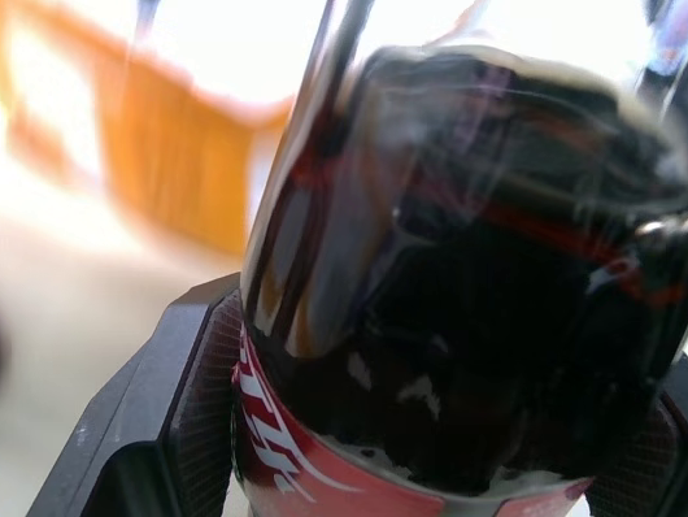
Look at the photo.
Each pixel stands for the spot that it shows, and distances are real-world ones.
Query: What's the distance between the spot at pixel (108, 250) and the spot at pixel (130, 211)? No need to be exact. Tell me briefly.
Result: Just about 0.02 m.
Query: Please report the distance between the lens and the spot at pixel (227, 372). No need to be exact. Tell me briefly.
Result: 0.07 m.
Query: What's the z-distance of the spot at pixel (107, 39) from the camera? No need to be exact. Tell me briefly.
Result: Estimated at 0.15 m.
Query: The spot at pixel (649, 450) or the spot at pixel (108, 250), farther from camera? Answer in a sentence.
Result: The spot at pixel (108, 250) sits farther back.
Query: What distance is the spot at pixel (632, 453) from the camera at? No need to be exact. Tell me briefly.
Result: Roughly 0.07 m from the viewpoint.
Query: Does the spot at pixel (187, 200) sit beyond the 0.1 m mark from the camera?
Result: Yep
